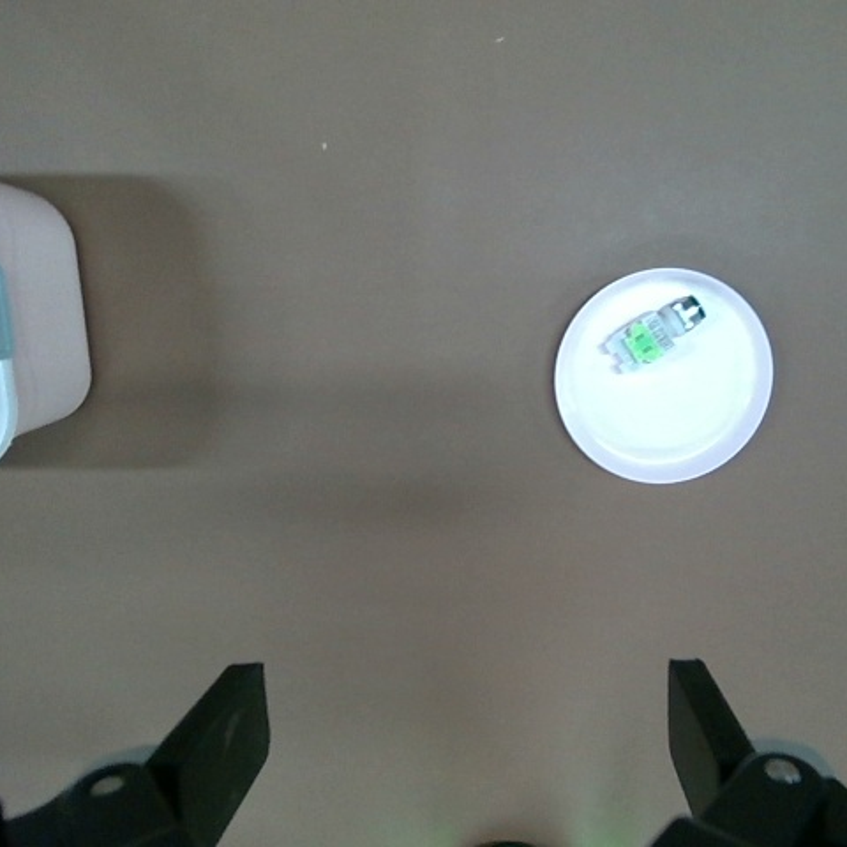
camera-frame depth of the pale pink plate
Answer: 60.2 cm
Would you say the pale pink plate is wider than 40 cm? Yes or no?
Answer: no
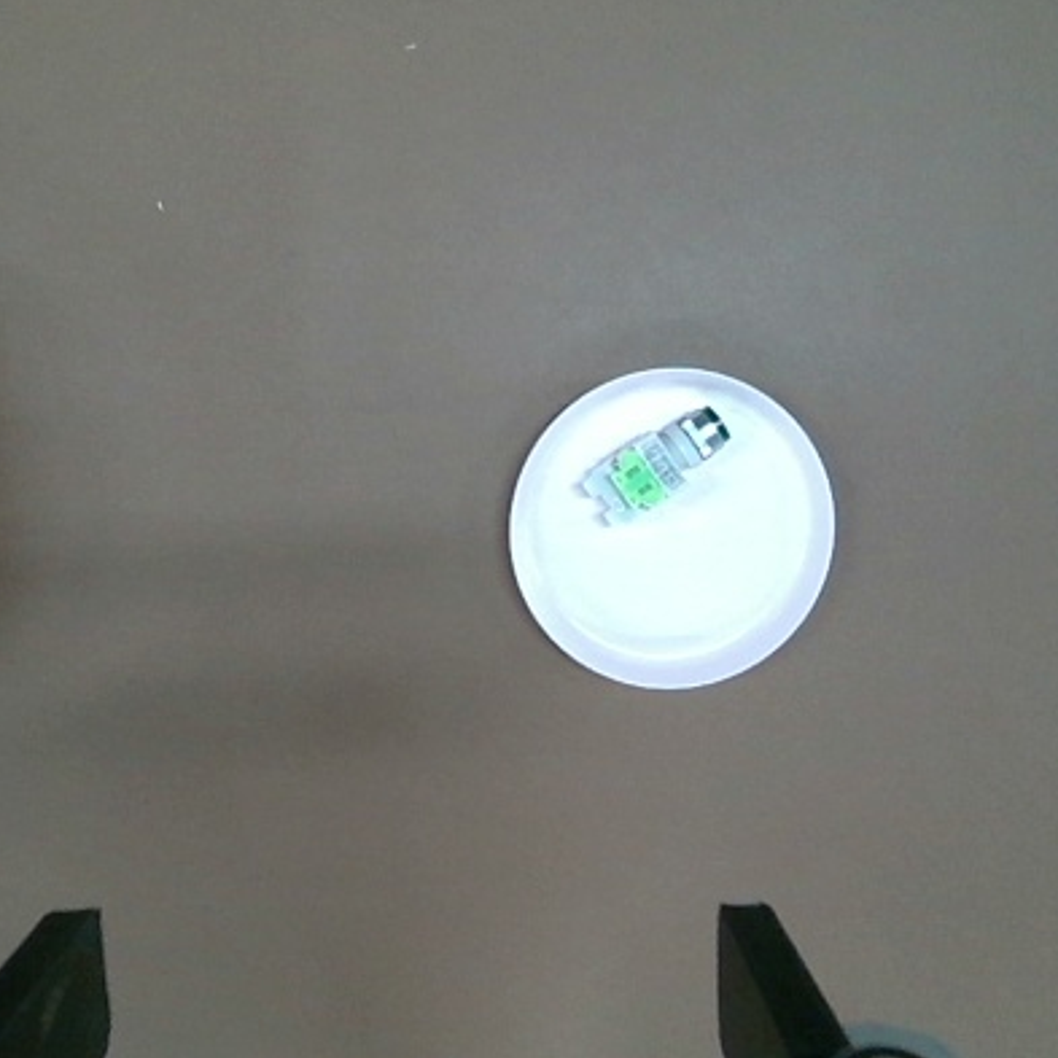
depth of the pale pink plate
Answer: 61.1 cm
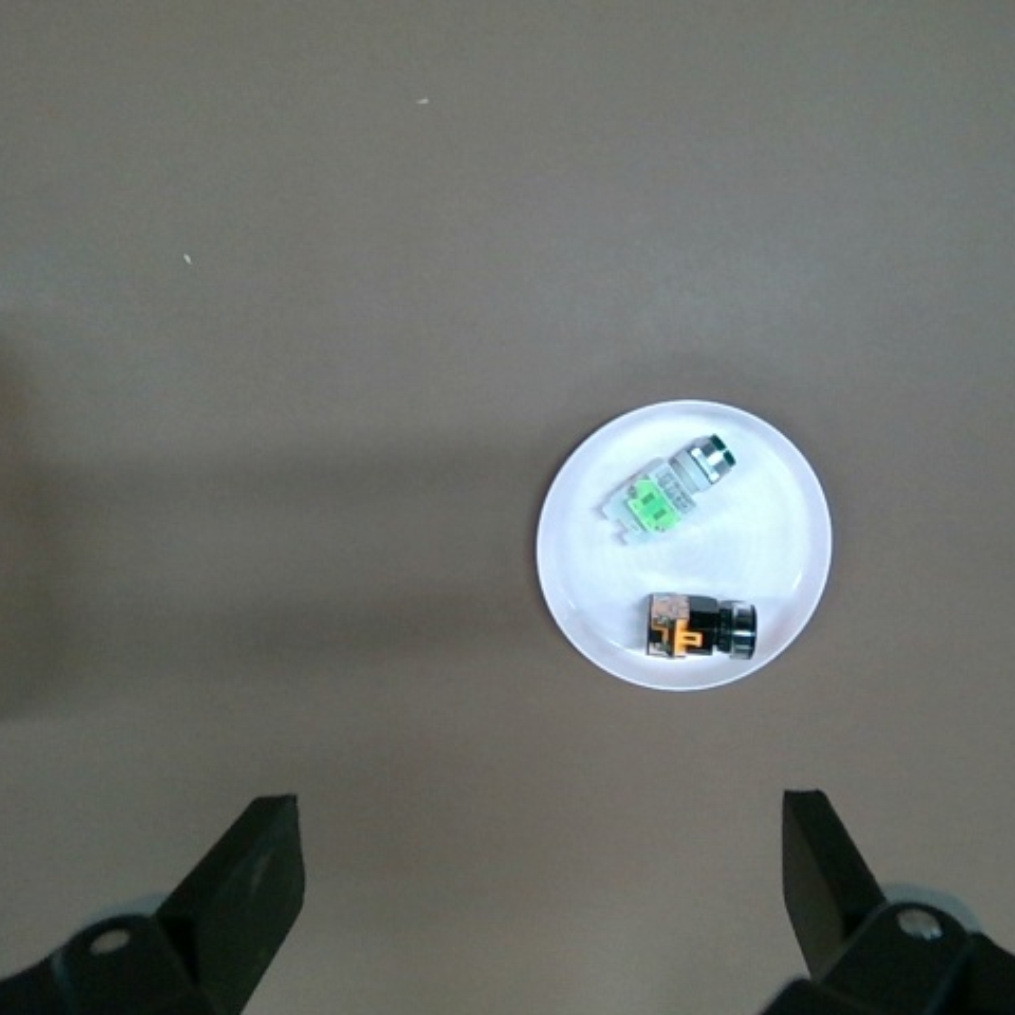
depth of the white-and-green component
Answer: 48.9 cm
